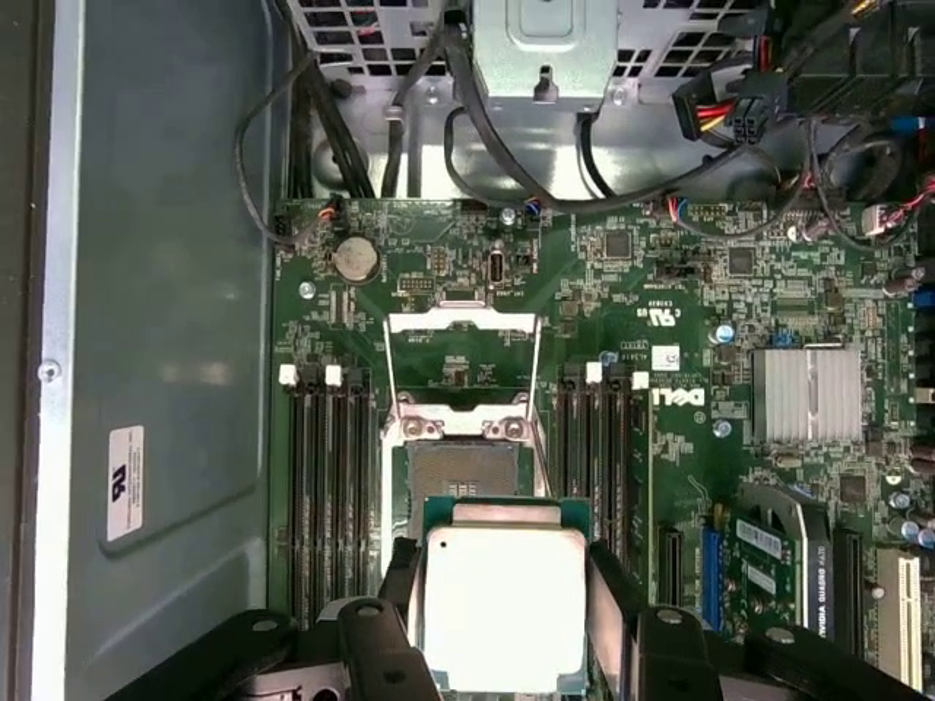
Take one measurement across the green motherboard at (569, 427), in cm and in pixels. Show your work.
Real size ~ 30.1 cm
Endpoints: (271, 420), (911, 437)
Apparent size = sqrt((911 - 271)**2 + (437 - 420)**2) = 640 px
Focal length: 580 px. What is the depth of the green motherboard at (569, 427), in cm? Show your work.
Distance = focal length * real size / apparent size = 580 * 30.1 / 640 = 27.3 cm
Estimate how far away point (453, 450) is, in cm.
26.8
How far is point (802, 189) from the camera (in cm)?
26.8
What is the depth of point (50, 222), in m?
0.124
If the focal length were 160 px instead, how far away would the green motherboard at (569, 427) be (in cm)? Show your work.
Distance = focal length * real size / apparent size = 160 * 30.1 / 640 = 7.5 cm
